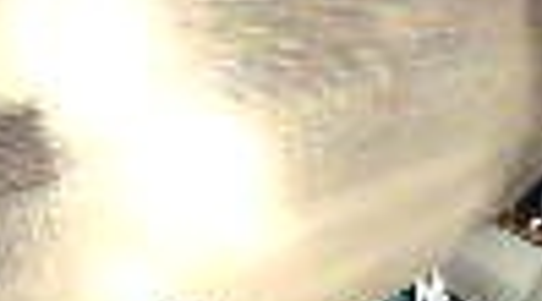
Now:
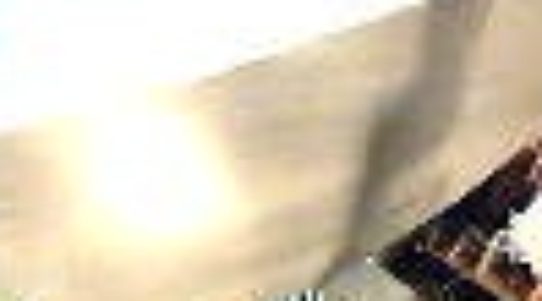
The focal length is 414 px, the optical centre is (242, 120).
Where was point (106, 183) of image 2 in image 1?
[111, 58]
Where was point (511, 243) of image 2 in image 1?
out of view
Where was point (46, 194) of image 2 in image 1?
out of view
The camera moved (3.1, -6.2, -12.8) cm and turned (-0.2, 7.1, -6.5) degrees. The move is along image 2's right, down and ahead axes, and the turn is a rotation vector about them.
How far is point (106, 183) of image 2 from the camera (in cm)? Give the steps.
In image 1: (111, 58)
Lens distortion: small
Without the rotation = (111, 58) rotated by (0.2, -7.1, 6.5) degrees = (60, 35)
Parallax in y = 35 − 183 = -148 px
Pixels from centre = 35 − 120 = -85 px
Depth = (focal length × move down − pixels from centre × move ahead) ÷ parallax = (414 × (-6.2) − (-85) × (-12.8)) ÷ (-148) = (-2566.8 − 1088) ÷ (-148) = -3654.8 ÷ (-148) = 24.7 cm
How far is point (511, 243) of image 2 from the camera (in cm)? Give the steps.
In image 1: out of view, so can't triangulate
Depth ≈ 146.0 cm
